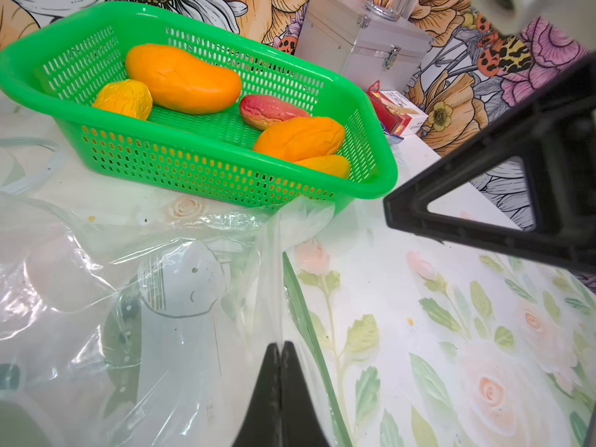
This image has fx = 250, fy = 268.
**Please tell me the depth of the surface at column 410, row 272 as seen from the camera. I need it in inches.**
Around 13.4 in.

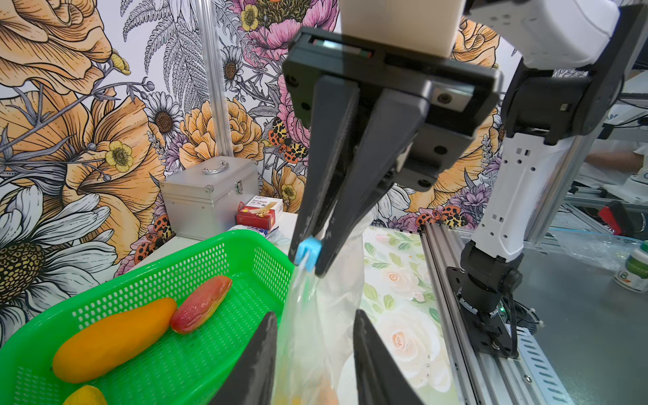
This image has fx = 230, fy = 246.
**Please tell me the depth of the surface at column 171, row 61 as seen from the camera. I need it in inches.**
Around 23.9 in.

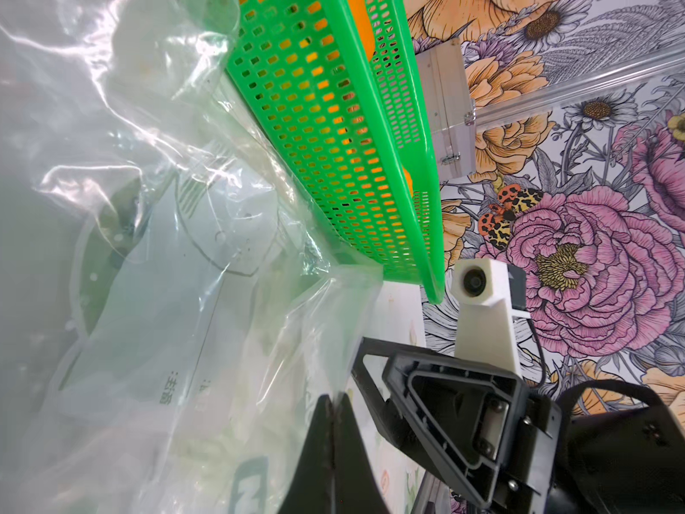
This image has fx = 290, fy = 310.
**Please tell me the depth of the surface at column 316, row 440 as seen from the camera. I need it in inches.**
Around 2.9 in.

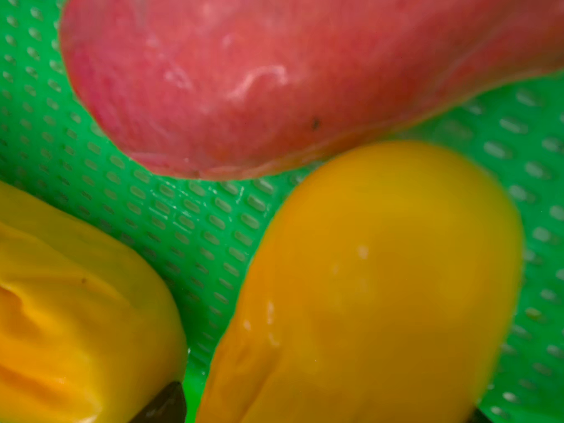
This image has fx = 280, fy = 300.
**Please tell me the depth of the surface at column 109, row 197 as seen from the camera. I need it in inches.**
Around 5.0 in.

